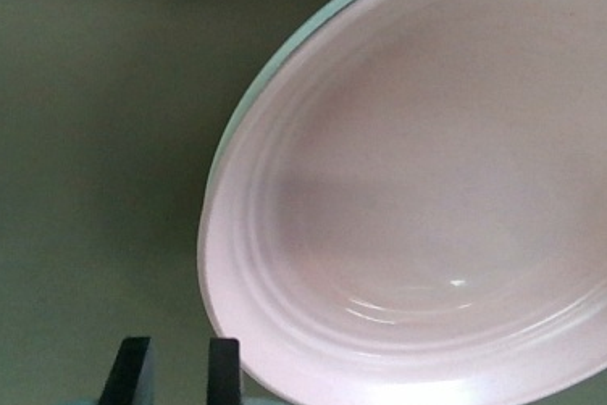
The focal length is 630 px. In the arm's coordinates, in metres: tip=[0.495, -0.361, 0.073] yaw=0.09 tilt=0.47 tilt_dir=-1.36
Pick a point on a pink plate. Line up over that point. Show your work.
Pink plate: at (468, 189)
Spot straight below the gripper: (175, 193)
Error right in the picture: about 0.108 m
Error up in the picture: about 0.000 m
Picture right, in the arm's axes = (cos(yaw), sin(yaw)) = (cos(0.09), sin(0.09)) = (0.996, 0.090)
Picture up, in the arm's axes = (-sin(yaw), cos(yaw)) = (-0.090, 0.996)
Move = error right * picture right + error up * picture up = 0.108 * (0.996, 0.090) + 0.000 * (-0.090, 0.996) = (0.108, 0.010) m
Goal = tip + move = (0.495, -0.361) + (0.108, 0.010) = (0.603, -0.351) m
Length of the move = sqrt(0.108^2 + 0.010^2) = 0.108 m
Lined up already (within 0.02 m)? 0.108 >= 0.02, so no
